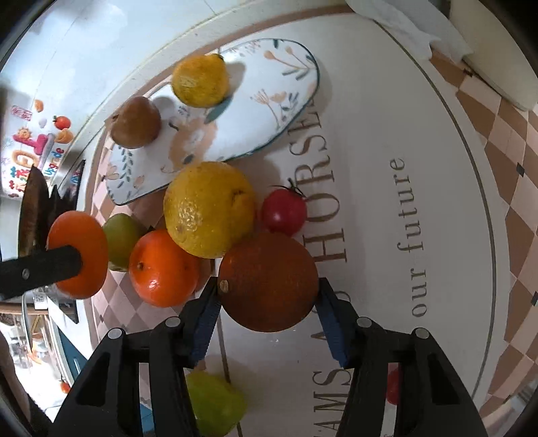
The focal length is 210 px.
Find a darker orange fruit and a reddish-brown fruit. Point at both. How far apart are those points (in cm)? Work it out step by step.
Darker orange fruit: pixel (165, 273), depth ≈ 12.9 cm
Reddish-brown fruit: pixel (268, 275), depth ≈ 9.3 cm
Gap in the image plane ≈ 7.1 cm
Depth gap = 12.9 - 9.3 = 3.6 cm
Straight-line distance = sqrt(gap in the image plane^2 + depth gap^2) = sqrt(7.1^2 + 3.6^2) = 8.0 cm
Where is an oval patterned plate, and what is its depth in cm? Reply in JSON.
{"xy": [273, 75], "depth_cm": 15.9}
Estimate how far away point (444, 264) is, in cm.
10.1
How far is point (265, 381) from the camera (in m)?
0.133
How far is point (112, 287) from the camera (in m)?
0.222
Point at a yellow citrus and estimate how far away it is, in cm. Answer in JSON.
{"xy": [210, 202], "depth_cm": 10.5}
